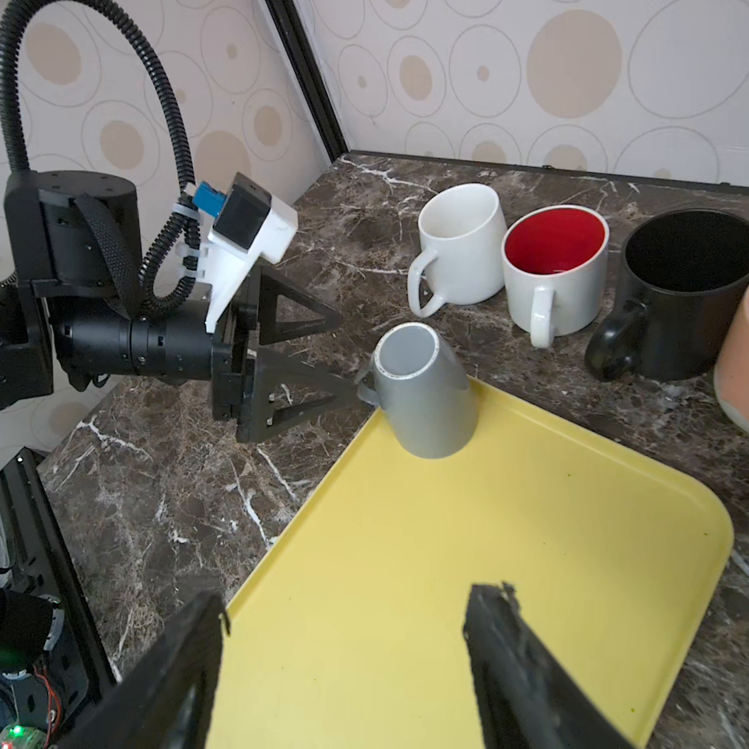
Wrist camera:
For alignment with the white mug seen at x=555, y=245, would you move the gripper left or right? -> right
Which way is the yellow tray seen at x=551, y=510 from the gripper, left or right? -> right
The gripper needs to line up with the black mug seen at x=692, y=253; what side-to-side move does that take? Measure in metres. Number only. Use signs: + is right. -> 0.272
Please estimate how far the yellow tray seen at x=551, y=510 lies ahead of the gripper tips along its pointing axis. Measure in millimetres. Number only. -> 176
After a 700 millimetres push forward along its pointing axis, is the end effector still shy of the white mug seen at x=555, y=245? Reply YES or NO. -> NO.
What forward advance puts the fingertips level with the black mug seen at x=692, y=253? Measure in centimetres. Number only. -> 26.2
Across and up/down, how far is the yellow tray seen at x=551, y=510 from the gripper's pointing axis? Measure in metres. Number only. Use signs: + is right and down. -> [0.160, 0.146]
